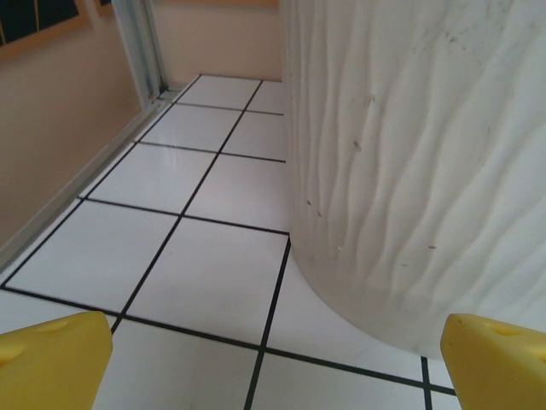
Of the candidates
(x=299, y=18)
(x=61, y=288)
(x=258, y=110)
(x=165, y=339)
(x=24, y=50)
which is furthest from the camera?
(x=258, y=110)

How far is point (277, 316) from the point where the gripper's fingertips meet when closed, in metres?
0.140

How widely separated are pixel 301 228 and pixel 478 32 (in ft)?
0.496

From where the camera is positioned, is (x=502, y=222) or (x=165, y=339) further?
(x=165, y=339)

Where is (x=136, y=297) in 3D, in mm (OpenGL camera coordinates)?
(-95, -64, -238)

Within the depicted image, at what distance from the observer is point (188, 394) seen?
192mm

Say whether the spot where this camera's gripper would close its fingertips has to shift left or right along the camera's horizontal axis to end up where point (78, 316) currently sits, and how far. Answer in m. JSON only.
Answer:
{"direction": "left", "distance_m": 0.051}

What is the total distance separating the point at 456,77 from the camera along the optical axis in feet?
0.312

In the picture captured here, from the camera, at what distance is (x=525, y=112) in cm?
9.2

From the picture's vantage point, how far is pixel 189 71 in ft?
1.732

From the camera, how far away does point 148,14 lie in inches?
18.55

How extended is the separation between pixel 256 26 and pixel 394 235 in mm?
418

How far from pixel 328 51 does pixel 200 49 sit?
0.435 meters

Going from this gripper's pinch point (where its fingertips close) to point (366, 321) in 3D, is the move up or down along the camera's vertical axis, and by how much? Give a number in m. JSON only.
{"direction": "down", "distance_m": 0.038}

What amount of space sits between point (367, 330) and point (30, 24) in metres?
0.415

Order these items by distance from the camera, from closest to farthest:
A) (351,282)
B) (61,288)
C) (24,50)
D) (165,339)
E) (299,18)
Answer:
(299,18), (351,282), (165,339), (61,288), (24,50)

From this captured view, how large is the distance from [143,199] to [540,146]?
295 millimetres

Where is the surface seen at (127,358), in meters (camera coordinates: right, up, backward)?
(-0.089, -0.094, -0.207)

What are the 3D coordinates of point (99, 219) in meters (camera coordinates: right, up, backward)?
(-0.152, -0.011, -0.296)

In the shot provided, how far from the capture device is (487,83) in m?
0.092

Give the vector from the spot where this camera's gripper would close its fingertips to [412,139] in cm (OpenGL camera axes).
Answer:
(4.7, 5.7, -2.2)

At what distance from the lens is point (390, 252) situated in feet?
0.521

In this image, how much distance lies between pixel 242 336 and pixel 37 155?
0.963 ft

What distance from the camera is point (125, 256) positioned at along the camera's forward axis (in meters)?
0.266

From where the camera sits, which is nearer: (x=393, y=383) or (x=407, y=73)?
(x=407, y=73)

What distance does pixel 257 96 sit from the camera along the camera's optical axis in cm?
47.1

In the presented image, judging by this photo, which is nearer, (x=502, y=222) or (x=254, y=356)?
(x=502, y=222)
